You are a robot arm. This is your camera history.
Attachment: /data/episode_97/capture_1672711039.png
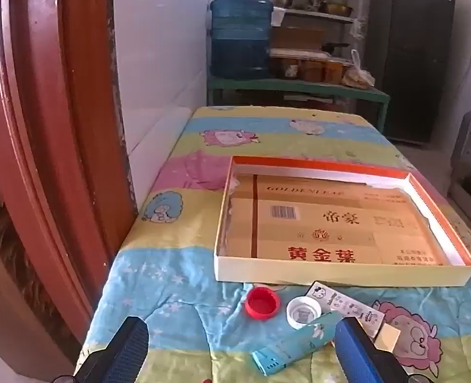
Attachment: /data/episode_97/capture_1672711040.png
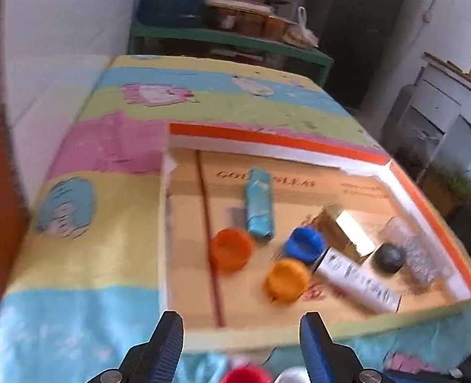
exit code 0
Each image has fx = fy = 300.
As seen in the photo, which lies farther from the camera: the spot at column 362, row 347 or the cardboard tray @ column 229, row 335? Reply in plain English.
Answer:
Of the spot at column 362, row 347 and the cardboard tray @ column 229, row 335, the one with the larger depth is the spot at column 362, row 347.
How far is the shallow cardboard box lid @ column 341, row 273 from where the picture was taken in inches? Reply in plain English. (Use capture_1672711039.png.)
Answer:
The shallow cardboard box lid @ column 341, row 273 is at a depth of 10.6 inches.
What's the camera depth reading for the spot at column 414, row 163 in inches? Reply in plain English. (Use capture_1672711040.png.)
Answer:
The spot at column 414, row 163 is at a depth of 58.3 inches.
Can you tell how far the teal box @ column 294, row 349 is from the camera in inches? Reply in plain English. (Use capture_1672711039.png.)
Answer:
The teal box @ column 294, row 349 is at a depth of 8.2 inches.
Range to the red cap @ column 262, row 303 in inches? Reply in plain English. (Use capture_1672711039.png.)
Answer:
The red cap @ column 262, row 303 sits 10.3 inches from the camera.
